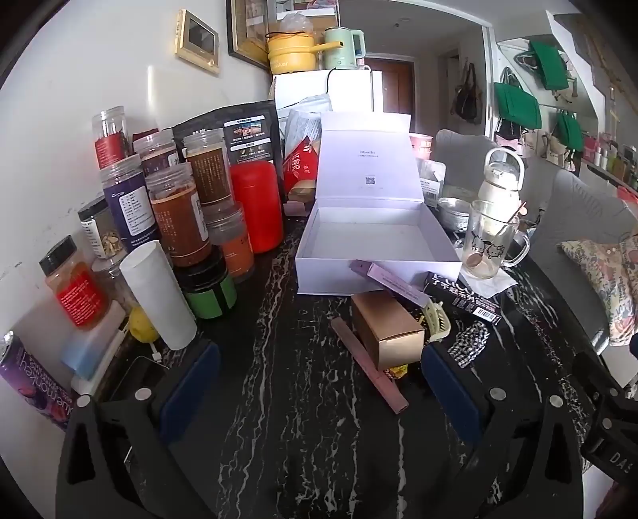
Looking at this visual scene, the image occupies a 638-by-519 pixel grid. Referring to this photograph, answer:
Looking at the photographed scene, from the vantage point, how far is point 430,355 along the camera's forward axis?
95 millimetres

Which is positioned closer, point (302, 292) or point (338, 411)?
point (338, 411)

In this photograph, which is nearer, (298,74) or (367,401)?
(367,401)

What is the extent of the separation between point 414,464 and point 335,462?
0.223 ft

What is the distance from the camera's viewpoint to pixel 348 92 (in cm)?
89.3

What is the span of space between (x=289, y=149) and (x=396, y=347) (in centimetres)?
65.3

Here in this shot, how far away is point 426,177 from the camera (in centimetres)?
55.5

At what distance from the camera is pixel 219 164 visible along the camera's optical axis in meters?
0.288

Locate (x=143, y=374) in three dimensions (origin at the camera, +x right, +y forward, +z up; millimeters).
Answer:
(-211, 222, -126)

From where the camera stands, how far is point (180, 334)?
0.258 metres

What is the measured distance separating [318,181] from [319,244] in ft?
0.497

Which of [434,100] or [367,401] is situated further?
[434,100]

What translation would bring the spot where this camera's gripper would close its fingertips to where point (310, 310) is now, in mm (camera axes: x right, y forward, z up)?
(-9, 182, -17)

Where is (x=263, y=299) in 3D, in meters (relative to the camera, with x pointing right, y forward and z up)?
(-0.076, 0.334, -0.041)

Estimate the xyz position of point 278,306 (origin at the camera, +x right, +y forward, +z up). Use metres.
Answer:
(-0.052, 0.321, -0.049)

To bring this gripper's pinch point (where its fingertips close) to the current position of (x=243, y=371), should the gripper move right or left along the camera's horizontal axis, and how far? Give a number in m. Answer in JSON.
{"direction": "left", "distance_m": 0.080}

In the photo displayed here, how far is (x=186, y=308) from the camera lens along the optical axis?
273 millimetres

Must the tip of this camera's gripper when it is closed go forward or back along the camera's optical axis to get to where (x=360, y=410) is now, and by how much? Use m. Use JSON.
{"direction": "forward", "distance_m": 0.069}

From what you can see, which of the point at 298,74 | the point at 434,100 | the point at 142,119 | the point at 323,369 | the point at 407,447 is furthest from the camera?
the point at 434,100

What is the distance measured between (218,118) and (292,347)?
429 millimetres

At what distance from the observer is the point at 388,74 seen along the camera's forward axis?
2802 mm

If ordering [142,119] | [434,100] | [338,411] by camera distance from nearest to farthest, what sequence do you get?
[338,411], [142,119], [434,100]

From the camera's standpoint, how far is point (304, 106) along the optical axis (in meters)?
0.615

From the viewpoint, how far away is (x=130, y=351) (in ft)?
0.805

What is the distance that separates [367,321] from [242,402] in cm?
14.7

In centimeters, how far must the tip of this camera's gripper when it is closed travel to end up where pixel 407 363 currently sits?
11.8

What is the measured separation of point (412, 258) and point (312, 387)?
27.0 centimetres
